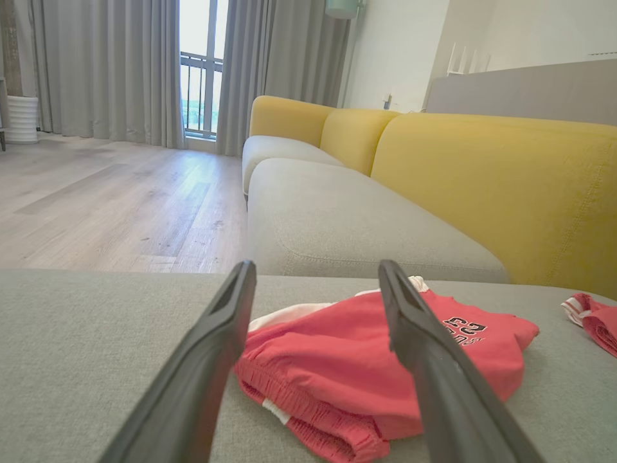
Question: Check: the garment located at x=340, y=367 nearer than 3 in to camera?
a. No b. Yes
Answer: a

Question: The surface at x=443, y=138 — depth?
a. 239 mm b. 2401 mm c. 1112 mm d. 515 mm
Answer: c

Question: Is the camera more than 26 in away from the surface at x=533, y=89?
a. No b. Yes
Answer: b

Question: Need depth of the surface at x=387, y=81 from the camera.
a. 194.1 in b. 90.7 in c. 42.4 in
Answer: b

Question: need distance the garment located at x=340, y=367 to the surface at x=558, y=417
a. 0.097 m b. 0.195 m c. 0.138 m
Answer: b

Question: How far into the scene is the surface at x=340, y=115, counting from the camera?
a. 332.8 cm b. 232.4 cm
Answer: b

